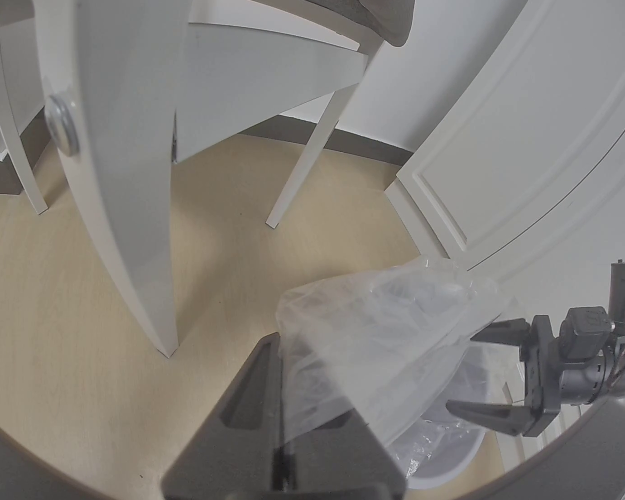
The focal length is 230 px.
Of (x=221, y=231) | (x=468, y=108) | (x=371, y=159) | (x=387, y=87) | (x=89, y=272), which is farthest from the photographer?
(x=371, y=159)

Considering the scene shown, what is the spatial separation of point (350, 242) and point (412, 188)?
32.4 centimetres

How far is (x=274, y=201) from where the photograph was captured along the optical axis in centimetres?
57.2

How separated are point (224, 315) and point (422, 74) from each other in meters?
0.953

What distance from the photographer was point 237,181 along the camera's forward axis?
54.8 centimetres

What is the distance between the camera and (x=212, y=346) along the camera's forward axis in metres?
0.342

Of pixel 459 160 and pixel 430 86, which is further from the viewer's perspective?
pixel 430 86

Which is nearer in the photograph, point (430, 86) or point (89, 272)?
point (89, 272)

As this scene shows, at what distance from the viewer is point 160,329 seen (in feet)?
0.594

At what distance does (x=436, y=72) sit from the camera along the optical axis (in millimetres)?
667

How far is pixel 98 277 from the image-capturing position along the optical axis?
292 millimetres

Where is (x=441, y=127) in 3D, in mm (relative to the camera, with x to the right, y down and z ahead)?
(411, -362, 627)

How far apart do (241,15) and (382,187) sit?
2.433 feet

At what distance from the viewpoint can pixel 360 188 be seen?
2.646 feet

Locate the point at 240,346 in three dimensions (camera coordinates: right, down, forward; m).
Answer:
(-0.114, 0.161, 0.366)

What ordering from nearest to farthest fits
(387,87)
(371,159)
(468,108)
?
(468,108), (387,87), (371,159)

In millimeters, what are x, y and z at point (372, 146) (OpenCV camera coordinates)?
(264, -426, 925)

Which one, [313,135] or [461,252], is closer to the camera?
[313,135]

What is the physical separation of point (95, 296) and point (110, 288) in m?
0.028

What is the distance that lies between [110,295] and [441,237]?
816 mm

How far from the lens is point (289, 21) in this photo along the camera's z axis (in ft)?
1.350

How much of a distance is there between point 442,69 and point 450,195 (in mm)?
493

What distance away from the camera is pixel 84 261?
0.941ft
